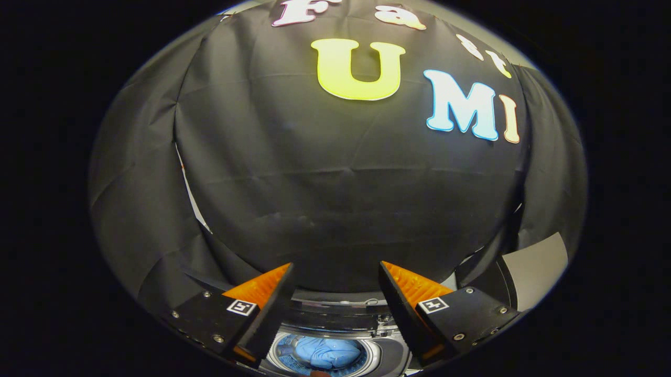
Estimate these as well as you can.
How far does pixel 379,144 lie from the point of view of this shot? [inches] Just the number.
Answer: 21.7
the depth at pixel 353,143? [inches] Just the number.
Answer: 21.4
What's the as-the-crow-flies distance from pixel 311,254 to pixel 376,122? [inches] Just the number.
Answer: 26.4
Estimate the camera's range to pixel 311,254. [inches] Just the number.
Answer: 28.7
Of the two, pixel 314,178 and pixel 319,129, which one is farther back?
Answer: pixel 314,178
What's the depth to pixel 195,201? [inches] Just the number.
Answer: 18.2
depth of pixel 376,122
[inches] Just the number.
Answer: 20.3
